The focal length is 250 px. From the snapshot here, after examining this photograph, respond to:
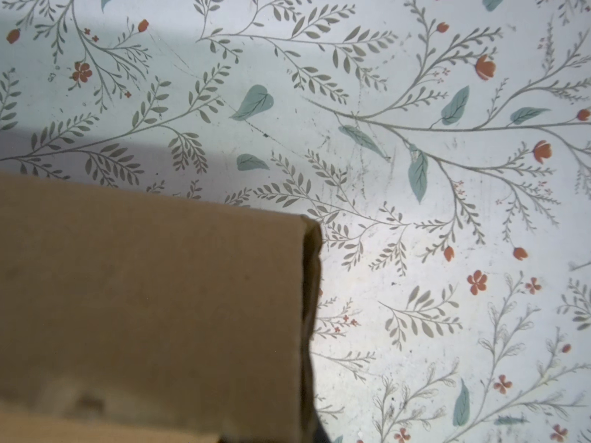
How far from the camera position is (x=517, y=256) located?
0.207 m

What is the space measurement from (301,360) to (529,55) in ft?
0.862

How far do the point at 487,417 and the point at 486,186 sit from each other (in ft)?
0.554

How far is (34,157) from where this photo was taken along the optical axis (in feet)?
0.503

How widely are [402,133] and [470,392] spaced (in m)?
0.194

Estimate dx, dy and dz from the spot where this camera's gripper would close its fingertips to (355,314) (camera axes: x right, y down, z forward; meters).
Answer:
(0.053, 0.017, 0.097)

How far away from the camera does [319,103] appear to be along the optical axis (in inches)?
7.04

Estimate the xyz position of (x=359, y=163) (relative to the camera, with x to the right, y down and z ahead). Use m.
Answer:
(0.046, -0.040, 0.185)

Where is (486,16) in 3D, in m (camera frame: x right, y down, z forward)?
(0.139, -0.141, 0.192)

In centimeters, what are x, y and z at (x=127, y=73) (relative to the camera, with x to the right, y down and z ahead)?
(-11.5, -9.5, 15.9)

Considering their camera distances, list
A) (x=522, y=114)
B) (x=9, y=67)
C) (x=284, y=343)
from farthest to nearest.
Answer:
(x=522, y=114) > (x=9, y=67) > (x=284, y=343)

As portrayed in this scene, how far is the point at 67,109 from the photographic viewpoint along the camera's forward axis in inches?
6.08

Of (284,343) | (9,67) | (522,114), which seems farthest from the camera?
(522,114)

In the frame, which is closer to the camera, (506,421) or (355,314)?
(355,314)

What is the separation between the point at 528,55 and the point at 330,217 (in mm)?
187

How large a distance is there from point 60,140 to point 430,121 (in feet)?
0.859

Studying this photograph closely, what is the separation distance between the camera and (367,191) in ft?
0.615

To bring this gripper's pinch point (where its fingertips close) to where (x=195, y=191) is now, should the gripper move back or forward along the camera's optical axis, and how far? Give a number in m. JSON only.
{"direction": "forward", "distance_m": 0.073}

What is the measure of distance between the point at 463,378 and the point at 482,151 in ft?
0.535

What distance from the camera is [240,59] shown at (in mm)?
169

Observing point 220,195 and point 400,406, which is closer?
point 220,195

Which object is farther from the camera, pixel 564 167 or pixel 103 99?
pixel 564 167

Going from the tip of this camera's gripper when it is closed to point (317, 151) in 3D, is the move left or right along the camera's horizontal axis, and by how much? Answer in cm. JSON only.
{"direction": "right", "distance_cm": 2.4}

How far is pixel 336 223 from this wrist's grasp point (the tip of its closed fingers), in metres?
0.109

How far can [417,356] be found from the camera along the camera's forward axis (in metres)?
0.200

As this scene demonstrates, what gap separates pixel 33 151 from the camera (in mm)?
153

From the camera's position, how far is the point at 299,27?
173 millimetres
